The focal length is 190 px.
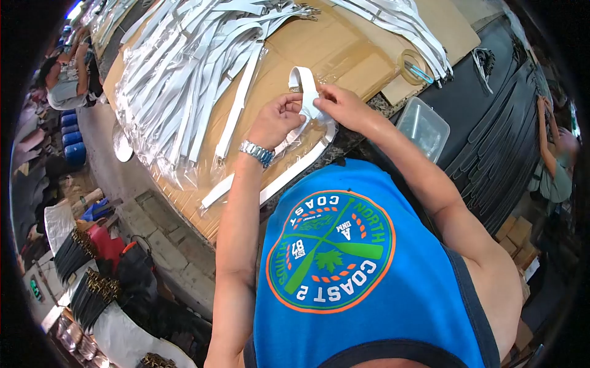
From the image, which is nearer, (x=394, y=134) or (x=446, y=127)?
(x=394, y=134)

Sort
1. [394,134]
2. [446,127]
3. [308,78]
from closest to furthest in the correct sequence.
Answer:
[394,134], [308,78], [446,127]

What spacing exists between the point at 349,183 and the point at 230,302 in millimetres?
273

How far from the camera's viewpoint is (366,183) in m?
0.31

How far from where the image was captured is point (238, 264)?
11.81 inches

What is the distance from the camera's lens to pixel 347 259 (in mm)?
210

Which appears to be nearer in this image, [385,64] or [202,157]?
[385,64]

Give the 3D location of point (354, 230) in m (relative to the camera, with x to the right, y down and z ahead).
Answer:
(0.073, 0.049, 0.235)

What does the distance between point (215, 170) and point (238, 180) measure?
0.23 metres

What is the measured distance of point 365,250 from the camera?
0.672 ft

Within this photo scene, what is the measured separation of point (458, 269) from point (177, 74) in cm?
63.5

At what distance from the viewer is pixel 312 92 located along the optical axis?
0.33 m

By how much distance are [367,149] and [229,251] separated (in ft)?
1.38

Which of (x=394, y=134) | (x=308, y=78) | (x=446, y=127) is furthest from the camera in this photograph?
(x=446, y=127)

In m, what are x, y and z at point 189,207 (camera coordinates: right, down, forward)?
(-0.358, 0.049, 0.542)

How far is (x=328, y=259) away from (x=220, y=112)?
0.44 meters

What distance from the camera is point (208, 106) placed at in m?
0.42

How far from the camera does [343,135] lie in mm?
464

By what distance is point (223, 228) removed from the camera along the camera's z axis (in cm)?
30.5

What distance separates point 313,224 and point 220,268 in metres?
0.19

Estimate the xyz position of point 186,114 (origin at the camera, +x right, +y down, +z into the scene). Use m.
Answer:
(-0.303, -0.212, 0.411)

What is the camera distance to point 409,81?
1.194ft

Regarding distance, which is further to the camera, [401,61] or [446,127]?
[446,127]
